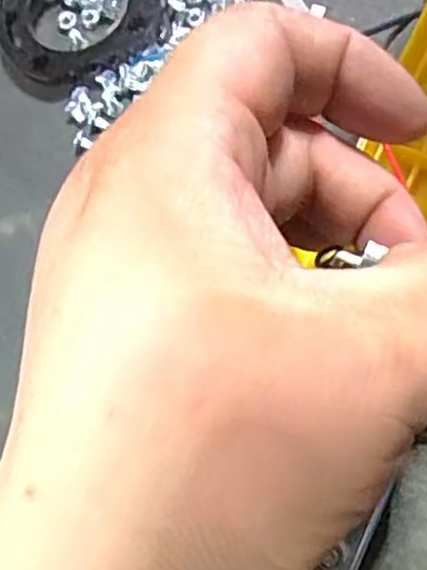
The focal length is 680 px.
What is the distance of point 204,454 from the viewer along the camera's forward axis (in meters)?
0.088

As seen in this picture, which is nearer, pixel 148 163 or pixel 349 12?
pixel 148 163

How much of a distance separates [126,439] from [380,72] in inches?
3.54

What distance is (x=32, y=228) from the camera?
22.9cm

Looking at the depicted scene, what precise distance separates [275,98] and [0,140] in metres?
0.147

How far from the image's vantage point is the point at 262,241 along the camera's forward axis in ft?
0.349

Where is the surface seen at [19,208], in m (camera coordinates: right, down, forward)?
(-0.062, -0.024, 0.233)

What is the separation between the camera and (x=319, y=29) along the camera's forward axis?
134mm

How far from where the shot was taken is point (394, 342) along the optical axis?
9.3 centimetres

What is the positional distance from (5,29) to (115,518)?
21.2cm

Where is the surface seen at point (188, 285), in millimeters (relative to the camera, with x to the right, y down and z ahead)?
(-3, 0, 99)

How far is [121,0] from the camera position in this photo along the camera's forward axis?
0.837 feet

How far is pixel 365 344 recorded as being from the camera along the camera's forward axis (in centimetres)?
9.2

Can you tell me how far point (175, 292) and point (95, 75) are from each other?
168 mm

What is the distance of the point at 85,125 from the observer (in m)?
0.239

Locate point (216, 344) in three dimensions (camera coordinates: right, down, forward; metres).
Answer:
(0.000, 0.008, 0.094)

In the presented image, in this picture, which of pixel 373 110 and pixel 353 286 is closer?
pixel 353 286

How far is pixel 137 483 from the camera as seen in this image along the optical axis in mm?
89

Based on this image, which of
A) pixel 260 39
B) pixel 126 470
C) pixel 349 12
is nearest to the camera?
pixel 126 470

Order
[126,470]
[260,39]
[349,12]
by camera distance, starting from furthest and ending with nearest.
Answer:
[349,12] > [260,39] > [126,470]

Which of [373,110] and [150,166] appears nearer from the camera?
[150,166]

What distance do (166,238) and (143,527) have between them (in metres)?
0.041

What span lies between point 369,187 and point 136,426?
0.078 meters
